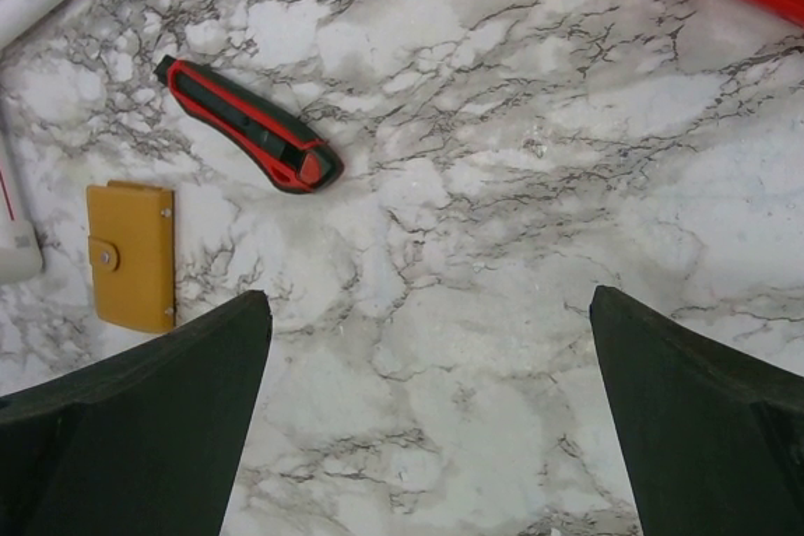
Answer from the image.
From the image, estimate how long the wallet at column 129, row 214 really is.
Looks like 4.3 in.
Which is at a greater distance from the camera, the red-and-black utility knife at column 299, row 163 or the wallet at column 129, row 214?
The wallet is further away.
